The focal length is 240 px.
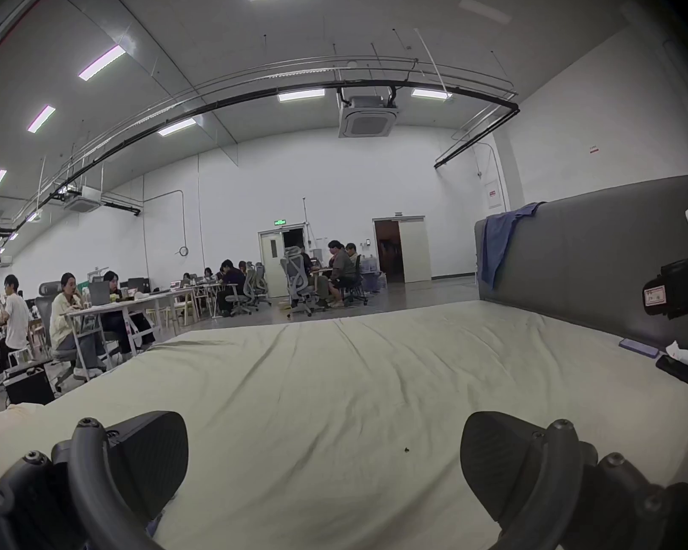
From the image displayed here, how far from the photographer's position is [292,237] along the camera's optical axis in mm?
7146

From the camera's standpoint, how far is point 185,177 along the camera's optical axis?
6.706 m

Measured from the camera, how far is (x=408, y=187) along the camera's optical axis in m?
7.353

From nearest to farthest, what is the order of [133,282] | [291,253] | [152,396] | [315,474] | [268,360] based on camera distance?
[315,474] < [152,396] < [268,360] < [133,282] < [291,253]

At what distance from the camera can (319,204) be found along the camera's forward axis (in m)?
7.155

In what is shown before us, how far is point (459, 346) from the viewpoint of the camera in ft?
2.442

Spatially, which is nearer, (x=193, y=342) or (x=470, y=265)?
(x=193, y=342)

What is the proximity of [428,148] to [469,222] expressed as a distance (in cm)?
284.6

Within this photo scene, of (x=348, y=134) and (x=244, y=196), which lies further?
(x=244, y=196)

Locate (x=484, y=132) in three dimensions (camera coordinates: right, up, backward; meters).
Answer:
(3.465, 3.498, -4.669)

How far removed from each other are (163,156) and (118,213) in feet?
10.385

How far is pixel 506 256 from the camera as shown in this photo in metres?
1.124

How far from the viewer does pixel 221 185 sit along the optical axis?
685.9 centimetres

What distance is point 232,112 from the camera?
5.184 metres

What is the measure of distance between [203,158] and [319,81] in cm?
486.7

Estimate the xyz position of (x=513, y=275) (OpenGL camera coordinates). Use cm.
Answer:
(89.0, 1.3, -108.5)

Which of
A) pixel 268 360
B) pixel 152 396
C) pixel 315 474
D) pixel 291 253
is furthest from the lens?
pixel 291 253

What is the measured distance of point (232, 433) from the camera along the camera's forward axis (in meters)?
0.383

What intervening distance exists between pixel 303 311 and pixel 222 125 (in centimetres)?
587.8

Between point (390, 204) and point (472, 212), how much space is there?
2973 millimetres

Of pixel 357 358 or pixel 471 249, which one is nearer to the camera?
pixel 357 358

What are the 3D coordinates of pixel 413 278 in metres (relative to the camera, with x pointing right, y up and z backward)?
(2.223, -0.088, -7.517)

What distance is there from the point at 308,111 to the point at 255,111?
4.942 feet
